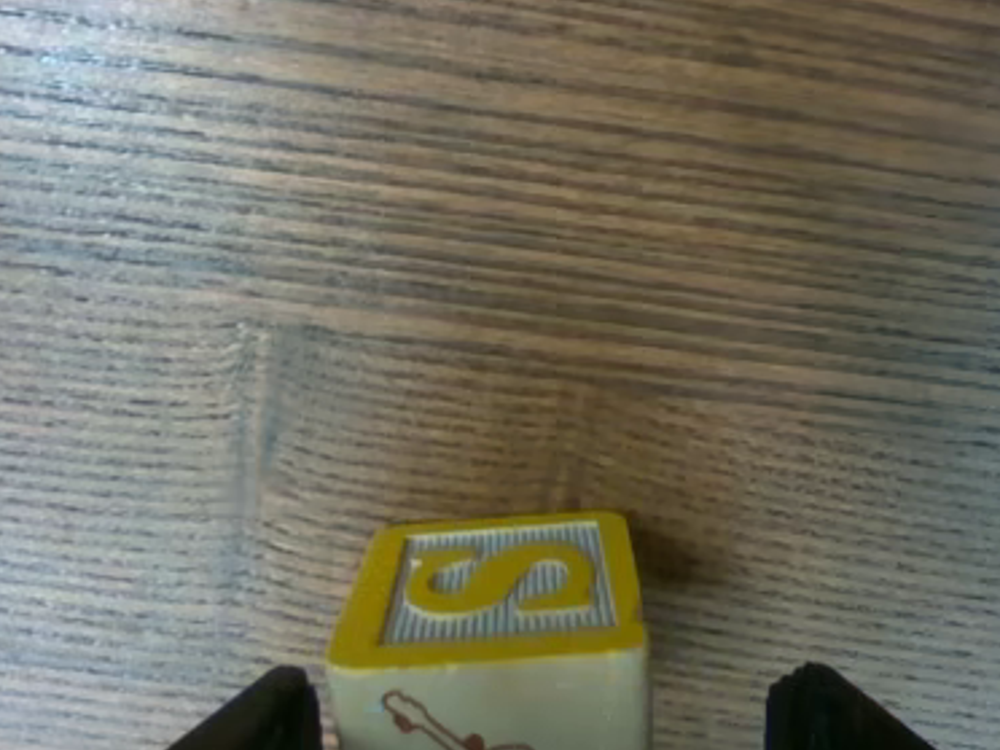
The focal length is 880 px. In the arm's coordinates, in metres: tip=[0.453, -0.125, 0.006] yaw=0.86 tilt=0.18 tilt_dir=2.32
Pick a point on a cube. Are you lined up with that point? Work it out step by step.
Cube: at (487, 646)
Spot straight below the gripper: (550, 711)
Gap right in the image ≈ -0.006 m
Gap up in the image ≈ 0.016 m
Image right, in the arm's axes = (cos(yaw), sin(yaw)) = (cos(0.86), sin(0.86)) = (0.652, 0.758)
Image up, in the arm's axes = (-sin(yaw), cos(yaw)) = (-0.758, 0.652)
Move = gap right · image right + gap up · image up = -0.006 · (0.652, 0.758) + 0.016 · (-0.758, 0.652) = (-0.016, 0.006) m
Target = tip + move = (0.453, -0.125) + (-0.016, 0.006) = (0.437, -0.119) m
Distance to move = √((-0.016)² + 0.006²) = 0.017 m
Lined up (within 0.02 m)? 0.017 < 0.02, so yes
